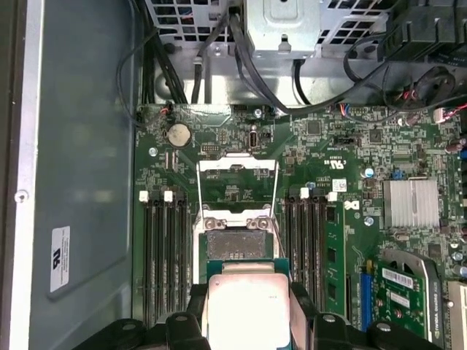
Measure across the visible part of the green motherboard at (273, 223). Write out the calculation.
Physical size ≈ 29.5 cm
Edge pixels: (134, 217), (458, 232)
Apparent size = √((458 − 134)² + (232 − 217)²) = 324 px
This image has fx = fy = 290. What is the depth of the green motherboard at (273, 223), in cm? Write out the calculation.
Depth = focal length × physical size / apparent size = 290 × 29.5 / 324 = 26.4 cm
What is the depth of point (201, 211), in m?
0.251
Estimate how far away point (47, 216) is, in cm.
13.3
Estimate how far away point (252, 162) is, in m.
0.213
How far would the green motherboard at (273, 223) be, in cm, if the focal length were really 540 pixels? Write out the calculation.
Depth = focal length × physical size / apparent size = 540 × 29.5 / 324 = 49.2 cm
